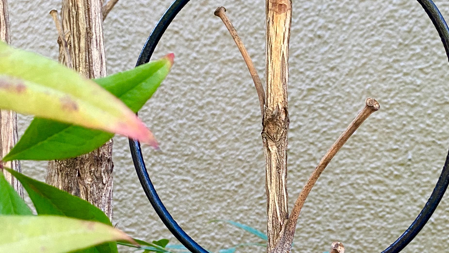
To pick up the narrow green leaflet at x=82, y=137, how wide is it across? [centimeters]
2.0 centimeters
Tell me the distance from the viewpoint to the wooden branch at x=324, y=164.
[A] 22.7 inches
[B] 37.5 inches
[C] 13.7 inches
[C] 13.7 inches
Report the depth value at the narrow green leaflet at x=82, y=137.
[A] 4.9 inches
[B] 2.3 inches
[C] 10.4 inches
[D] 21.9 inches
[C] 10.4 inches
